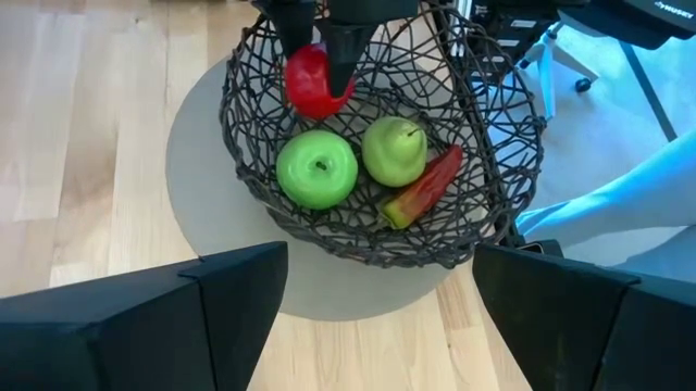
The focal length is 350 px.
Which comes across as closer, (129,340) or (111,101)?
(129,340)

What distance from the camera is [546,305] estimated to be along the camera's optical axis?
79mm

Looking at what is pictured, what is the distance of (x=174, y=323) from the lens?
55 millimetres

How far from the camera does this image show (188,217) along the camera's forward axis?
36.9 centimetres

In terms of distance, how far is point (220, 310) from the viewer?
0.069 meters

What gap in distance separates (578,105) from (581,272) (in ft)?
6.248

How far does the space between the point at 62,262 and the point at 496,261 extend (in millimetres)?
394

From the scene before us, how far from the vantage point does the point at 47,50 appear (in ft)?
1.326

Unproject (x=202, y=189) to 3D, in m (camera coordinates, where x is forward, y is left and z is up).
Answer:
(0.383, 0.161, 0.010)

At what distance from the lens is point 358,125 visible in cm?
43.2

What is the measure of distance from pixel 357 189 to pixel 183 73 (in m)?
0.262

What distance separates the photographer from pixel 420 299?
38.7 centimetres

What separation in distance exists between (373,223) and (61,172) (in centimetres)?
32.8

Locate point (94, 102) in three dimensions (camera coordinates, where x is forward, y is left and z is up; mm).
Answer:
(394, 290, 109)

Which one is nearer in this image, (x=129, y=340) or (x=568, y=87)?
(x=129, y=340)

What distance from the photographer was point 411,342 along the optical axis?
0.369m

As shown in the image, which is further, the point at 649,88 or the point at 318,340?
the point at 649,88

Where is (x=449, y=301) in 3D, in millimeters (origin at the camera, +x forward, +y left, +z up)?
(393, -111, -115)

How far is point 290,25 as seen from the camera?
0.328 m

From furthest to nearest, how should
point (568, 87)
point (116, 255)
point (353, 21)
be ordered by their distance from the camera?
point (568, 87), point (116, 255), point (353, 21)

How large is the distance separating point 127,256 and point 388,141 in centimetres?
28.1

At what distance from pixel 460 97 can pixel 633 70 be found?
1955 millimetres

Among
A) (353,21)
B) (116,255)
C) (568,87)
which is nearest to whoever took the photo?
(353,21)
